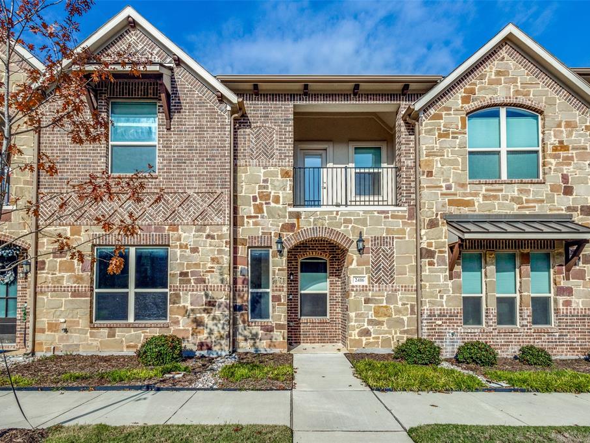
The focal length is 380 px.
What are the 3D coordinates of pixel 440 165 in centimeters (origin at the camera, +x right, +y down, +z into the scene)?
(373, -144, 967)

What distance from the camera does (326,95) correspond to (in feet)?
34.2

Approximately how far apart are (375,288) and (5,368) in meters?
8.55

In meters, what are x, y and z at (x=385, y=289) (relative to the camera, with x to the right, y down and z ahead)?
(2.34, 1.76, 9.83)

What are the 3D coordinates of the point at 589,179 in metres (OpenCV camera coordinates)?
(7.42, -1.06, 9.38)

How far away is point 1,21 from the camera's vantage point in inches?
211

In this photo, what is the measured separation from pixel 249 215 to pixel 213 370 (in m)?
3.84

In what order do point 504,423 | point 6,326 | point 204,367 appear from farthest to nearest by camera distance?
point 6,326 > point 204,367 > point 504,423

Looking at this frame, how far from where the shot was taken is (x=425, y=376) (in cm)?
753

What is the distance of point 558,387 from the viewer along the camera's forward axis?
7066 millimetres

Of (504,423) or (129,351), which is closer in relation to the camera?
(504,423)

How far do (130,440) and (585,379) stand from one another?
325 inches

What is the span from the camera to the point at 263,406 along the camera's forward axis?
627 centimetres

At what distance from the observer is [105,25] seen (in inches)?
381

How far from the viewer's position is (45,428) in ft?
18.1

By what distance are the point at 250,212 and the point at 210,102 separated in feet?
9.77

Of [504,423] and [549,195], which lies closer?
[504,423]

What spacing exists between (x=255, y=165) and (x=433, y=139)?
4.68m

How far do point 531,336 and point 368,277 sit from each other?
13.8ft

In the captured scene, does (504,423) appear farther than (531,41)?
No

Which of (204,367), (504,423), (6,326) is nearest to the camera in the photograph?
(504,423)

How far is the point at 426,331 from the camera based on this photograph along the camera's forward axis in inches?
367

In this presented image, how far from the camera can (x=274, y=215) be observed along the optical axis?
10063mm
